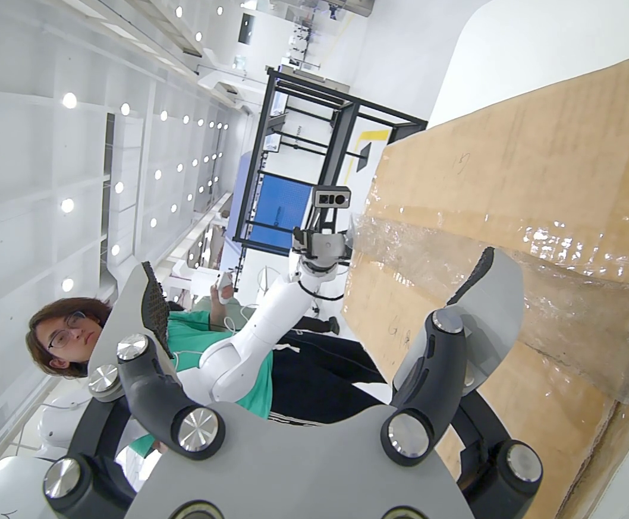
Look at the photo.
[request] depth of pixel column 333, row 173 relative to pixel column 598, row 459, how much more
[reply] 115.7 cm
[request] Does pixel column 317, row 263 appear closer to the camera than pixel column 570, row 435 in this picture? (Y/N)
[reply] N
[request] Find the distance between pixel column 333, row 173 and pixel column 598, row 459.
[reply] 125.3 cm
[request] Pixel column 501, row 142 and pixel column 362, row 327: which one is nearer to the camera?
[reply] pixel column 501, row 142
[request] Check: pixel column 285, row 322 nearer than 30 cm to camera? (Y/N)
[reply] N
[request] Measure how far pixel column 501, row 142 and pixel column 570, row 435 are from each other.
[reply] 16.6 cm
